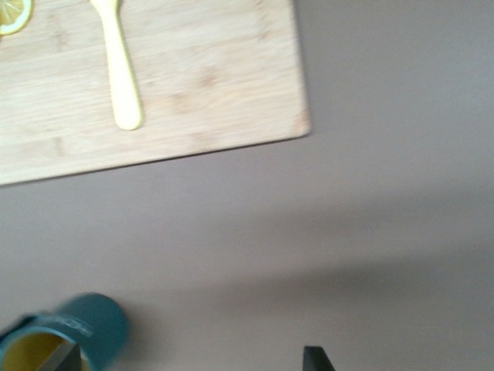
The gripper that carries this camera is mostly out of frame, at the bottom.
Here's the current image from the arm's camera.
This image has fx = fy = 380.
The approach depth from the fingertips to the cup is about 17 cm.
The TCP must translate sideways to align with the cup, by 10 cm to the left.
